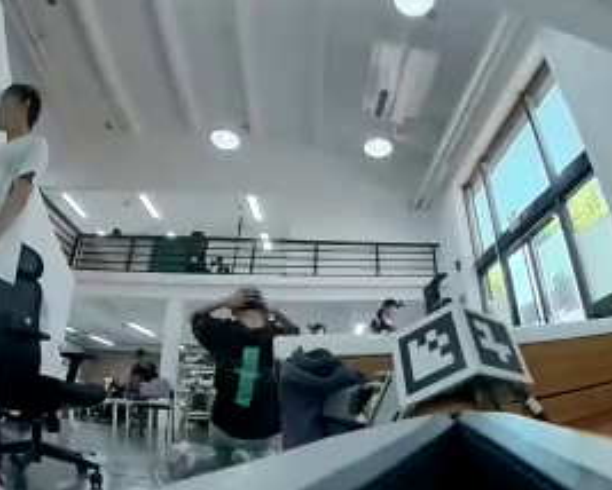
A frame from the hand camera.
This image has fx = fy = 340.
What's the depth of the surface at (189, 90) in this frame?
7.35 m

What's the depth of the cabinet near (606, 381) in this frame?
0.34 m

What's the depth of the surface at (581, 204) in this frame?
3.12 m

